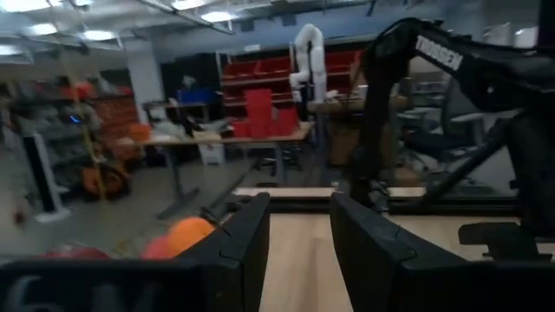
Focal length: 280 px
| point column 226, row 211 depth (meters) | 0.8 |
| depth of point column 222, row 181 (meters) | 3.8 |
| point column 21, row 198 or point column 212, row 242 in front | point column 212, row 242 |
